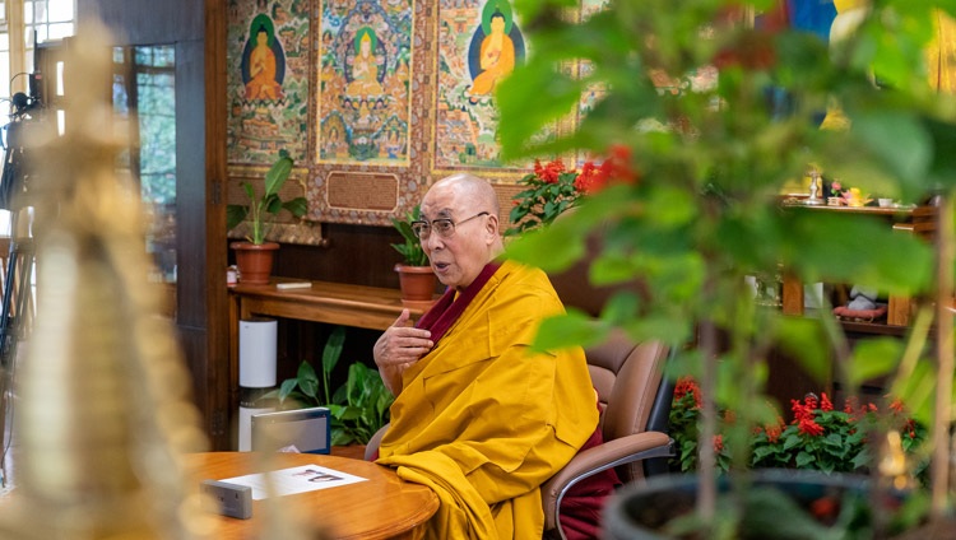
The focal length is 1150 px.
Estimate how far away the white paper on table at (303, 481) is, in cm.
276.6
